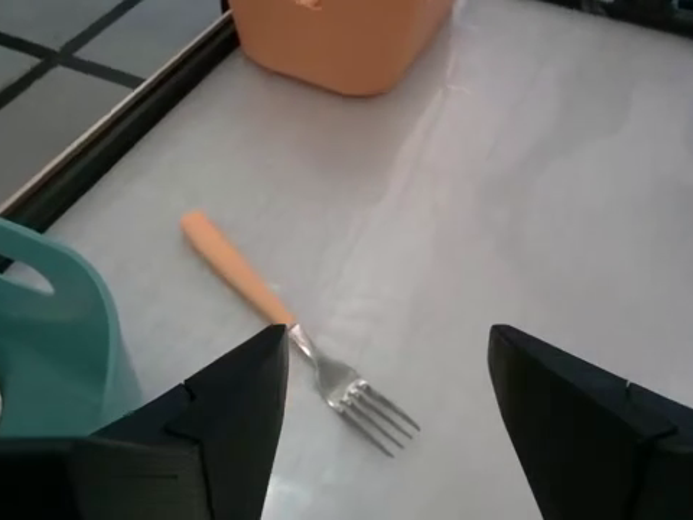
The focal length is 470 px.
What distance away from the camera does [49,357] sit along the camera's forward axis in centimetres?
26.0

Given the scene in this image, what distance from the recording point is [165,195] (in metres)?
0.357

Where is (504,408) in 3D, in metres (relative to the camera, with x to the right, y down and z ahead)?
(0.033, 0.031, 0.097)

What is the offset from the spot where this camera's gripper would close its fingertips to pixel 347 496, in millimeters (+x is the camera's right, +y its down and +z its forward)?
(-10, 103, 132)

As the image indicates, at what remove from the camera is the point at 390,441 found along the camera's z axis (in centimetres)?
25.8

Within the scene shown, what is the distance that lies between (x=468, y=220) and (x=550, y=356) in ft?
0.912

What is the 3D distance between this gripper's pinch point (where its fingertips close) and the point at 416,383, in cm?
18.0

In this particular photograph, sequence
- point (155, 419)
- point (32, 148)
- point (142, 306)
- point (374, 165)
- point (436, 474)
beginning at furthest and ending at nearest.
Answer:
point (32, 148) > point (374, 165) > point (142, 306) > point (436, 474) > point (155, 419)

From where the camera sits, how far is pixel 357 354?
288mm

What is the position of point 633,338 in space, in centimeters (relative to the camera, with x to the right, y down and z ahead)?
(18.8, 5.2, 30.4)

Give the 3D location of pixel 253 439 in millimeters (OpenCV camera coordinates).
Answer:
(-16, 30, 79)

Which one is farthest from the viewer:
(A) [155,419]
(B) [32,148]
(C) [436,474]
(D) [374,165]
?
(B) [32,148]

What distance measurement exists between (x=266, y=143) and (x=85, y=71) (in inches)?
60.79

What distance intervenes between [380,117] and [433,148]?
58mm

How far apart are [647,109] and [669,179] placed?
0.095 metres

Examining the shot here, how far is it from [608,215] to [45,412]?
0.405 m

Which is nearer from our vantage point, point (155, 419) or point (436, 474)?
point (155, 419)

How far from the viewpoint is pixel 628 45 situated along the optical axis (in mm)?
514

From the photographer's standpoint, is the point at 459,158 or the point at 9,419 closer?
the point at 9,419

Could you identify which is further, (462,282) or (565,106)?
(565,106)

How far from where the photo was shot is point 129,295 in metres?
0.306

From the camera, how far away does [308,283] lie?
0.316 metres

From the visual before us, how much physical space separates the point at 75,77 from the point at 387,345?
5.608 ft

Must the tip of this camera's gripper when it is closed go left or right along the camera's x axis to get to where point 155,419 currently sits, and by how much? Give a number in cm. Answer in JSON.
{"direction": "left", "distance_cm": 3.6}

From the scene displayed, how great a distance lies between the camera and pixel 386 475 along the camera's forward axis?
247 mm

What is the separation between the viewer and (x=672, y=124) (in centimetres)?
43.3

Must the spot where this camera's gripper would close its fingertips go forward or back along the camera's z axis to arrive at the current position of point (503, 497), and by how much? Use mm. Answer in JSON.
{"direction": "forward", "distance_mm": 134}
